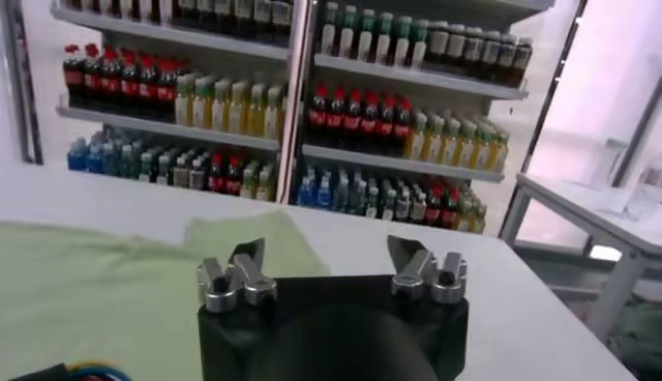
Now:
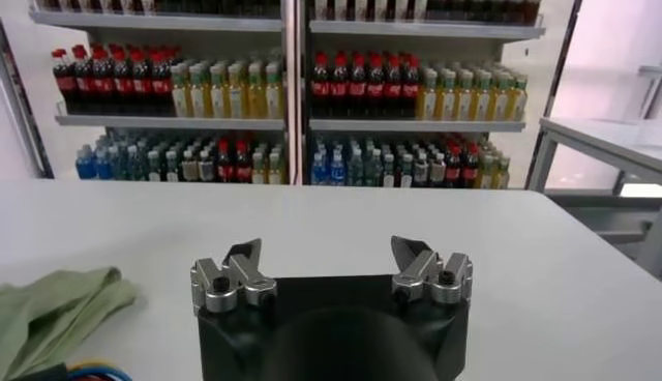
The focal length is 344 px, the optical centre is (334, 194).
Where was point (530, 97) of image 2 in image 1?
[510, 152]
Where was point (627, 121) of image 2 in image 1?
[594, 187]
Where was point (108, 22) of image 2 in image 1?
[124, 27]
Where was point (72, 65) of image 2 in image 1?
[83, 62]
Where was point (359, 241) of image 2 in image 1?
[329, 261]
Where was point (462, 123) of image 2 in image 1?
[446, 168]
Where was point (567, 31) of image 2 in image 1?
[547, 97]
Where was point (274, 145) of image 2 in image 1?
[266, 164]
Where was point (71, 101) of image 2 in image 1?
[75, 95]
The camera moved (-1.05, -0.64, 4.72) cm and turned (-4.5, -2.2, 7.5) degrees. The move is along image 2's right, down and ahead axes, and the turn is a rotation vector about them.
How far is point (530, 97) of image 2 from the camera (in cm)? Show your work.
In image 1: (510, 152)
Lens distortion: small
Corrected for the turn = (510, 152) rotated by (4.5, 2.2, -7.5) degrees = (521, 99)
Disparity in x = 521 − 530 = -9 px, too small to triangulate
Depth by eye ≈ 139.1 cm
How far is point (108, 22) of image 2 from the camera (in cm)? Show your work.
In image 1: (124, 27)
Lens distortion: small
Corrected for the turn = (124, 27) rotated by (4.5, 2.2, -7.5) degrees = (112, 26)
Disparity in x = 112 − 108 = 4 px, too small to triangulate
Depth by eye ≈ 122.2 cm
